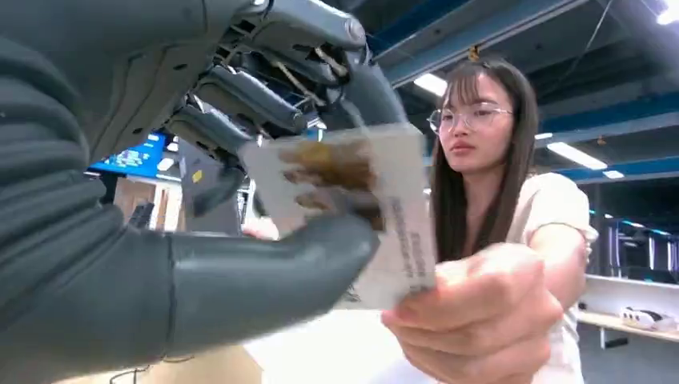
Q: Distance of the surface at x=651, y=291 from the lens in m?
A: 1.81 m
